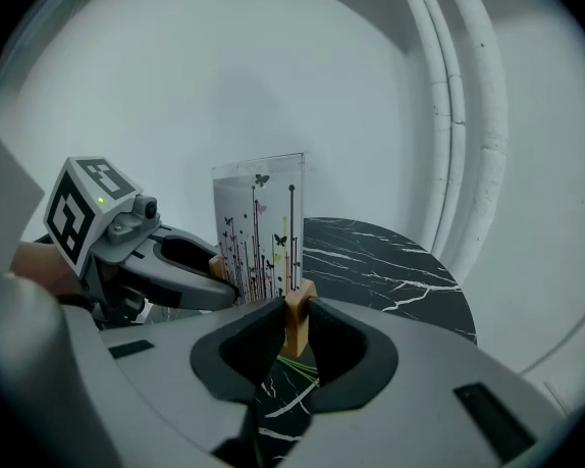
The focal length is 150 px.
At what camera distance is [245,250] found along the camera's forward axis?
0.397 ft

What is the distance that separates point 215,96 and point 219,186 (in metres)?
0.605

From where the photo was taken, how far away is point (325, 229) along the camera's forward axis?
1.839ft

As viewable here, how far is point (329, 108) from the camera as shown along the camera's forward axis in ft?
1.616

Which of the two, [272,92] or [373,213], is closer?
[272,92]

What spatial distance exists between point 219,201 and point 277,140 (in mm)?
530

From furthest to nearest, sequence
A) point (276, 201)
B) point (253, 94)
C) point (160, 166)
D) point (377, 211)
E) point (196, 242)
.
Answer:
point (377, 211)
point (160, 166)
point (253, 94)
point (196, 242)
point (276, 201)

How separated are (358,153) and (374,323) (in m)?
0.701

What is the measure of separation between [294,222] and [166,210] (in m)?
0.759

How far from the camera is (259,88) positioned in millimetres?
431

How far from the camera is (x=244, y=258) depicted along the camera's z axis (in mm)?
124

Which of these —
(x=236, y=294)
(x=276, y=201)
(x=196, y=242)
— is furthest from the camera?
(x=196, y=242)

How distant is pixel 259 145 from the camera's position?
0.534 meters

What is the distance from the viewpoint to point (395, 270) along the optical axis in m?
0.324

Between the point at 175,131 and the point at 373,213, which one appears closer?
the point at 175,131

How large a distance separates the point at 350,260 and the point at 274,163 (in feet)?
1.178

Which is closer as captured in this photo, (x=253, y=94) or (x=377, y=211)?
(x=253, y=94)

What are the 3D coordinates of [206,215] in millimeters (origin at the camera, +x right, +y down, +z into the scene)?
(-380, -78, 629)

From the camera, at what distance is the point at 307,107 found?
485mm

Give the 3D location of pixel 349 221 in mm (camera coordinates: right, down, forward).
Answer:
(226, -48, 588)

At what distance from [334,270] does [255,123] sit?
0.578 metres

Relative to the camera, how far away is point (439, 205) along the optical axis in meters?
0.413

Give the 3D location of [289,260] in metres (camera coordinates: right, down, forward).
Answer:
(-0.002, 0.019, 0.107)
